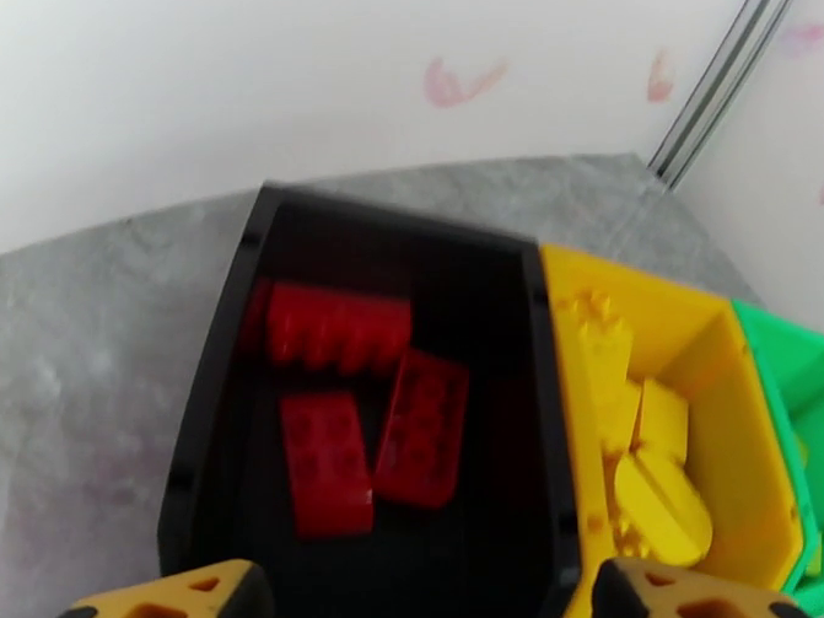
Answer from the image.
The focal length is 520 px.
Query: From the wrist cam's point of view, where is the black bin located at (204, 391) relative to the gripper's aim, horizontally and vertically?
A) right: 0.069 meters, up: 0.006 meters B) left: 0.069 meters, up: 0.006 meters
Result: B
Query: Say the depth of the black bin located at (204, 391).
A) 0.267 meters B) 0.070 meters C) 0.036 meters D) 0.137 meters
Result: D
